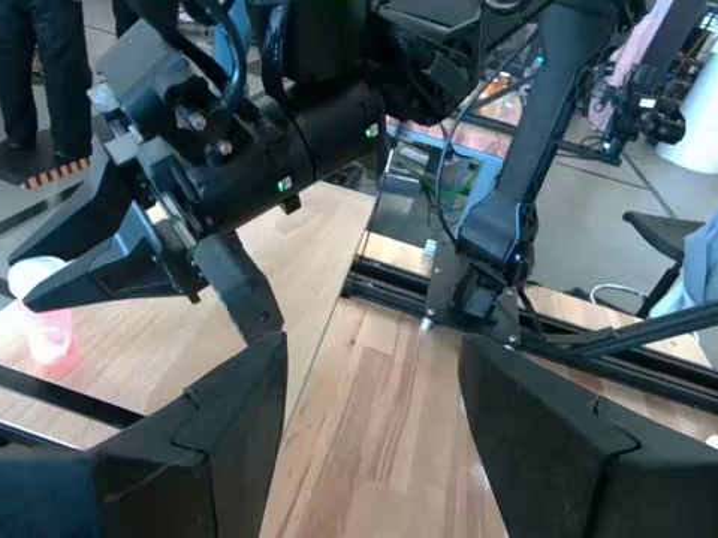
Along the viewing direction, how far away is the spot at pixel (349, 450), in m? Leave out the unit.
0.448

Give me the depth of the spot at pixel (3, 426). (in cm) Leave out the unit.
23.6

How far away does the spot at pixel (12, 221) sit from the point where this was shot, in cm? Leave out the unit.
194.7

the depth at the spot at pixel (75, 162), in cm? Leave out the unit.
245.7

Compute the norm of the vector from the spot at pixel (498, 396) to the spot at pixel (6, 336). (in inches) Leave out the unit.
12.0

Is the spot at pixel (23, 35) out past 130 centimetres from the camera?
Yep

